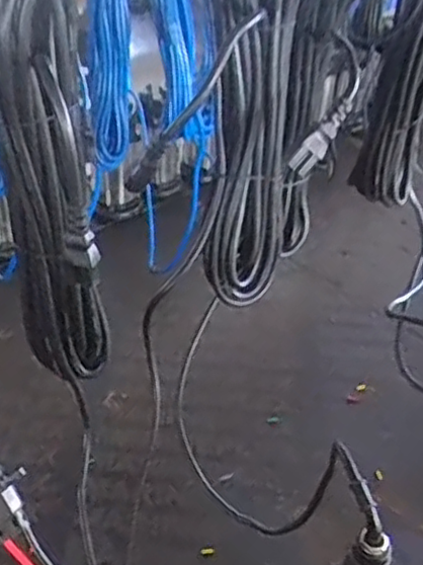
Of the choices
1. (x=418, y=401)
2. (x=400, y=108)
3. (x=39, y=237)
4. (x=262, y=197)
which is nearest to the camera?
(x=39, y=237)

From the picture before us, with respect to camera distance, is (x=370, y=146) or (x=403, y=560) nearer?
(x=403, y=560)

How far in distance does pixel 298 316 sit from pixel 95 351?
693 millimetres

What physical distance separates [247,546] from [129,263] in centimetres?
71.9

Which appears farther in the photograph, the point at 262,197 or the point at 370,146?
the point at 370,146

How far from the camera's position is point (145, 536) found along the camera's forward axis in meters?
0.863

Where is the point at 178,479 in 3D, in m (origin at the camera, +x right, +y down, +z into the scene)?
(-0.045, 0.267, 0.921)

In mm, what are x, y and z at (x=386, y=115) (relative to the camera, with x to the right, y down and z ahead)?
(205, -197, 848)

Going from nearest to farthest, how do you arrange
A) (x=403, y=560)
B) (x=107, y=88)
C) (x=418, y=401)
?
(x=403, y=560), (x=107, y=88), (x=418, y=401)

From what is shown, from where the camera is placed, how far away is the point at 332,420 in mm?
1078

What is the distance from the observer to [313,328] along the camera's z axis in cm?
122.5

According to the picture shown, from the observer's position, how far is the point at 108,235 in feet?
4.715

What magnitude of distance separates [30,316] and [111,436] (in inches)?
18.63

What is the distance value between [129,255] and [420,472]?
71.4cm

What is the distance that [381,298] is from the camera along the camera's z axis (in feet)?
4.390

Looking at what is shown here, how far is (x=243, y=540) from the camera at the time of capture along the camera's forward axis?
2.820ft

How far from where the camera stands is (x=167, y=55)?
0.971 metres

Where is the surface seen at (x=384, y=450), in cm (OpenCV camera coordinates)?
(25.2, 24.7, 102.4)

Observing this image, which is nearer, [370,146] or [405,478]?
[370,146]

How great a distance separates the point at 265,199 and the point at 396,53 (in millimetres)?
313

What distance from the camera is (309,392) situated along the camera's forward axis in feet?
3.630

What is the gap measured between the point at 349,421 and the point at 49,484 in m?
0.465

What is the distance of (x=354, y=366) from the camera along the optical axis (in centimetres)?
113.1
